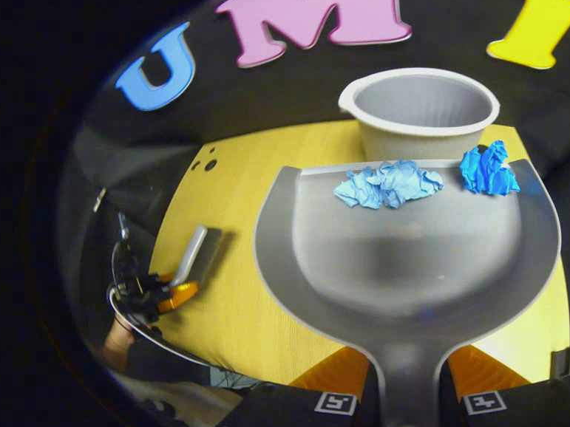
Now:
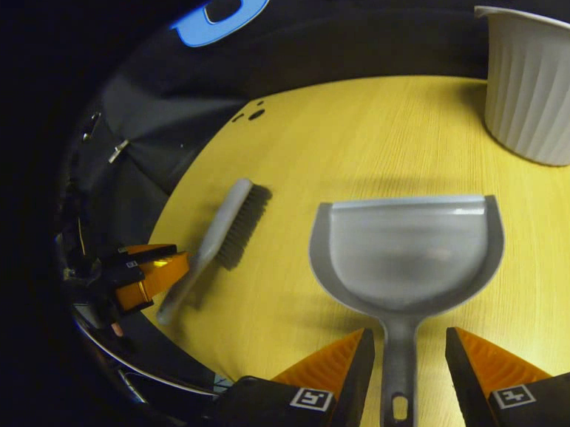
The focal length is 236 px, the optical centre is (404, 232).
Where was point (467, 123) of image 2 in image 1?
hidden
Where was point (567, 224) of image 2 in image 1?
hidden
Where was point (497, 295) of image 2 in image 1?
hidden
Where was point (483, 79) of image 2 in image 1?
hidden
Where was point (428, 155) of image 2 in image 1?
hidden
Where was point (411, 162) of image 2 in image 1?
hidden
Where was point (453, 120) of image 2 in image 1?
hidden
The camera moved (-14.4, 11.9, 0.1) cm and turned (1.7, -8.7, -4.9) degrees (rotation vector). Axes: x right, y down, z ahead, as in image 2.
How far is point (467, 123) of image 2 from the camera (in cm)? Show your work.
Match in image 1: hidden, so can't triangulate
Estimated depth ≈ 28.6 cm
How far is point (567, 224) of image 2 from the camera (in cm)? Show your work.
Match in image 1: hidden, so can't triangulate
Estimated depth ≈ 20.4 cm
